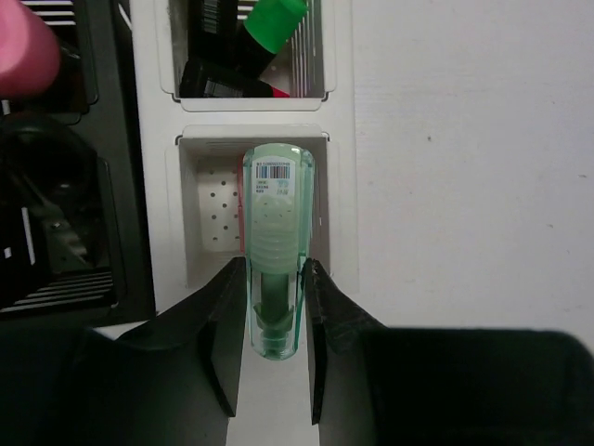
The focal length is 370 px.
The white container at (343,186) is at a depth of 190 mm.
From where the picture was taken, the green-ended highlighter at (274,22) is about 210 mm away.
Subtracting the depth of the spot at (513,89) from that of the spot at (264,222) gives -209 mm.
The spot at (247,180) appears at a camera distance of 138 mm.
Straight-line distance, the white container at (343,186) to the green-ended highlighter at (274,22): 106 mm.
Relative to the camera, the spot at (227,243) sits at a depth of 289 mm.
